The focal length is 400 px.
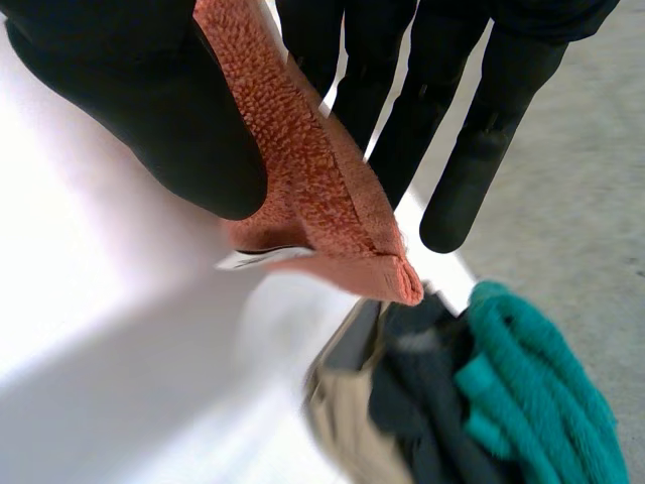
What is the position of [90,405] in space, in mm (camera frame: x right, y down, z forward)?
(-136, 99, 234)

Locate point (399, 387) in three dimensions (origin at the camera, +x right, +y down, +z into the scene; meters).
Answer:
(0.059, 0.108, 0.288)

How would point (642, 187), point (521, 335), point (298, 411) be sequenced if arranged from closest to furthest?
point (521, 335)
point (298, 411)
point (642, 187)

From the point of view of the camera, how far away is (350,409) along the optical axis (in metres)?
0.288

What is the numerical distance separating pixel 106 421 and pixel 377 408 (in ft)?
0.580

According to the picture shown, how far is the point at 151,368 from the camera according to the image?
26.0 cm

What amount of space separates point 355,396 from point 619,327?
0.530 meters

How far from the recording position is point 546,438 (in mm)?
237

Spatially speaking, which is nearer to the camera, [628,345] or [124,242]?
[124,242]

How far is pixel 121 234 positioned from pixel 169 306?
63mm

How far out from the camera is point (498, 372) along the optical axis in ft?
0.825

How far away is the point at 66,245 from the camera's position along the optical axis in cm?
25.7

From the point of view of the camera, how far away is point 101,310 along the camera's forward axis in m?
0.254

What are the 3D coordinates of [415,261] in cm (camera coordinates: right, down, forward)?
(13.9, 3.3, 57.3)

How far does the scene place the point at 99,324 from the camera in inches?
9.85

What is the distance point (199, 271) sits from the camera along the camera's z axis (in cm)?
31.6

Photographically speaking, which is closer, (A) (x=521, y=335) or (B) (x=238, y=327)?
(A) (x=521, y=335)

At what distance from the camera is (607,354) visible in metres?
0.617

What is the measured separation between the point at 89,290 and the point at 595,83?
626 millimetres

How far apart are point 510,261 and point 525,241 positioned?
0.042m

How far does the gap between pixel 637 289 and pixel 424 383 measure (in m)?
0.489

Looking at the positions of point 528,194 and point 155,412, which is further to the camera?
point 528,194

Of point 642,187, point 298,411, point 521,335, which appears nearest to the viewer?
point 521,335
